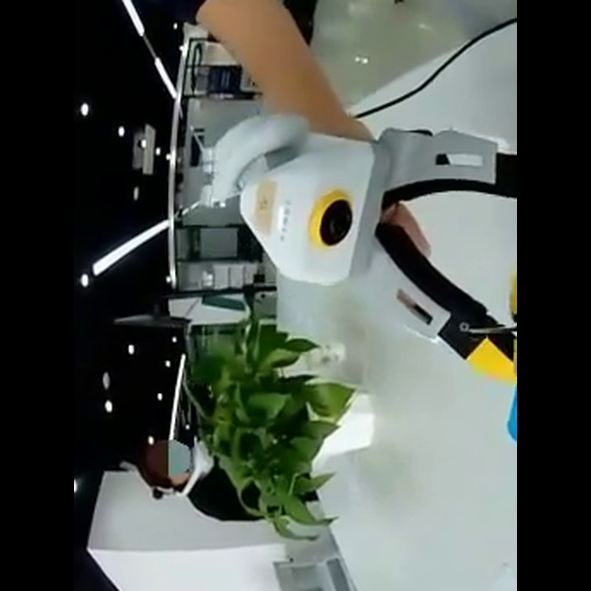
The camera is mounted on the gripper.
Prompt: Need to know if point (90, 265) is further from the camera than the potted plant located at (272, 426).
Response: Yes.

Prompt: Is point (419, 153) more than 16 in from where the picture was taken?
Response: No.

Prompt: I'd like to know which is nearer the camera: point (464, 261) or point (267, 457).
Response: Point (464, 261).

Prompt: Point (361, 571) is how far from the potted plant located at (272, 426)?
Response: 21.9 in.

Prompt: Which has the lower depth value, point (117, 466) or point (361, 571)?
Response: Point (361, 571).

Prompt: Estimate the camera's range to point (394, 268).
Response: 7.7 in.

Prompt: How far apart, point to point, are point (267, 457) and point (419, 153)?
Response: 20.0 in.

